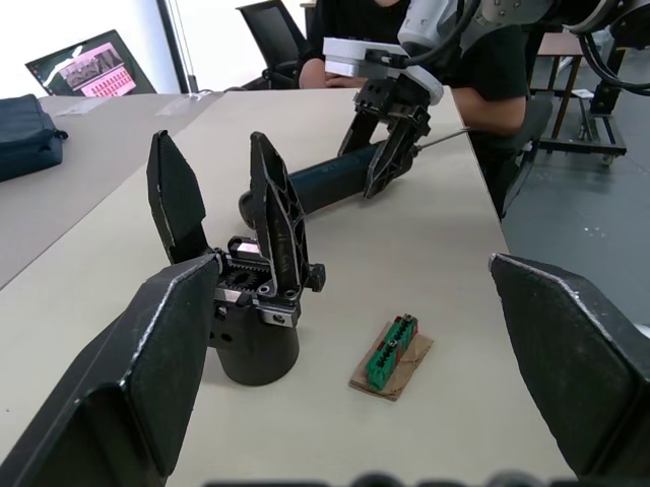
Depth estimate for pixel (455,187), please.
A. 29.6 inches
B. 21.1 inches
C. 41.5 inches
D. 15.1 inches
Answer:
D
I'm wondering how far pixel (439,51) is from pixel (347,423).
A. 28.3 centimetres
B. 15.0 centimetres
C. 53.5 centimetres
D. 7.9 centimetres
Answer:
A
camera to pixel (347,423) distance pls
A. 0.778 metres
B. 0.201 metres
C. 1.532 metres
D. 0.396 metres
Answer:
B
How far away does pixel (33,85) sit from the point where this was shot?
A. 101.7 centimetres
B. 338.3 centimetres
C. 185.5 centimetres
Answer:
A
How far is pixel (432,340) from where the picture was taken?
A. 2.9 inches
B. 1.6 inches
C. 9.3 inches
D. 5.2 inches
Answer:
C
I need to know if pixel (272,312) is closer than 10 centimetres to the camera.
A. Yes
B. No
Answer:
B
